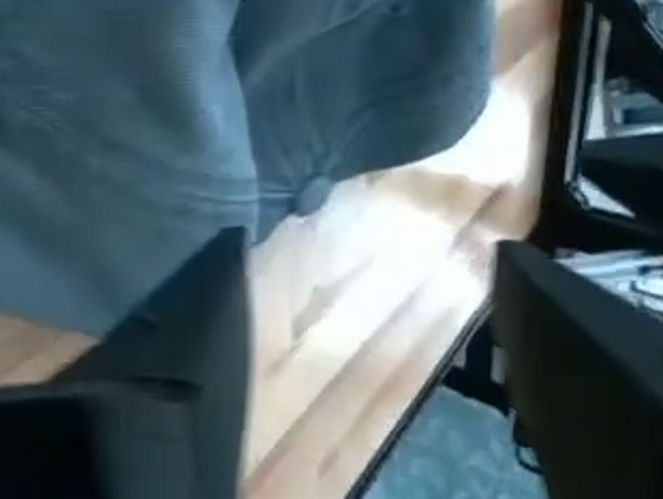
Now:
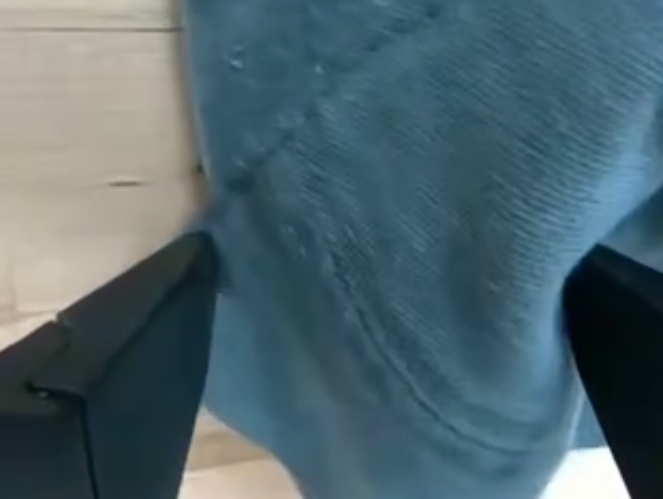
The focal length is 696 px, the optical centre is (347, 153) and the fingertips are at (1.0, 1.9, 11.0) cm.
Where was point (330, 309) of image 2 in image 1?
[78, 166]
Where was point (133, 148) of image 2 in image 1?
out of view
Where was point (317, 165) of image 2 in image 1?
[33, 84]
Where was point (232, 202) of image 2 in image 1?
out of view
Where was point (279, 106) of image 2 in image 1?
out of view
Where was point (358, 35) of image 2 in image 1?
out of view
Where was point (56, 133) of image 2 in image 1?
out of view
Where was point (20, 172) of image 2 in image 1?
out of view
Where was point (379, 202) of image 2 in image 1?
[84, 84]
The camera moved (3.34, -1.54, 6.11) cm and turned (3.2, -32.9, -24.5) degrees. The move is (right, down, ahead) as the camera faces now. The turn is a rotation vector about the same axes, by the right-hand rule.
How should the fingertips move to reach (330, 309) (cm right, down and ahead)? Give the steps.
Same point in image 1: (78, 166)
Lens distortion: small
With the camera's turn undone = (78, 166) rotated by (-3.2, 32.9, 24.5) degrees = (490, 180)
Disparity in x = 490 − 330 = 160 px
Pixels from centre = 490 − 347 = 143 px
Depth = (focal length × move right − pixels from centre × move ahead) / disparity = (696 × 3.34 − 143 × 6.11) / 160 = (2324.64 − 873.73) / 160 = 1450.91 / 160 = 9.1 cm
Right of the camera = (x − centre x) × depth / focal length = (330 − 347) × 9.1 / 696 = -0.2 cm
Down from the camera = (y − centre y) × depth / focal length = (309 − 153) × 9.1 / 696 = 2.0 cm
Offset = (right, down, depth) − fingertips = (-0.2, 2.0, 9.1) − (1.0, 1.9, 11.0) = (-1.2, 0.1, -1.9) cm
Would the fingertips close on that exact spot? yes
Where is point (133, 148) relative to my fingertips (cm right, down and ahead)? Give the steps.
Same point in image 1: out of view, so can't triangulate
Depth by eye ≈ 10.5 cm
Right of the camera = (x − centre x) × depth / focal length = (133 − 347) × 10.5 / 696 = -3.2 cm
Down from the camera = (y − centre y) × depth / focal length = (148 − 153) × 10.5 / 696 = -0.1 cm
Offset = (right, down, depth) − fingertips = (-3.2, -0.1, 10.5) − (1.0, 1.9, 11.0) = (-4.2, -2.0, -0.5) cm
Would the fingertips close on that exact spot? no
